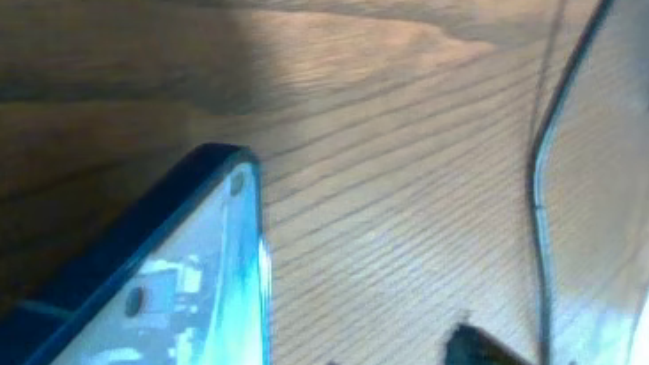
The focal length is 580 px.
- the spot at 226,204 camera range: 8.9 centimeters
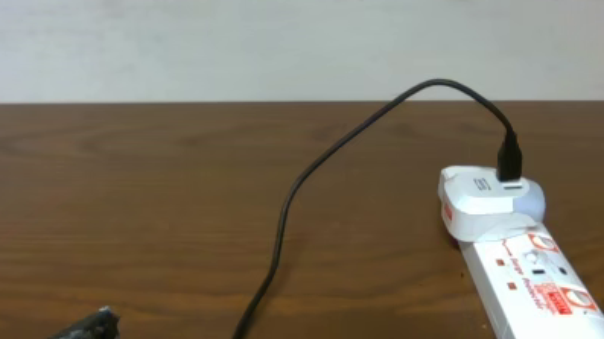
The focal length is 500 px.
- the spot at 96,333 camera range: 9.4 centimeters
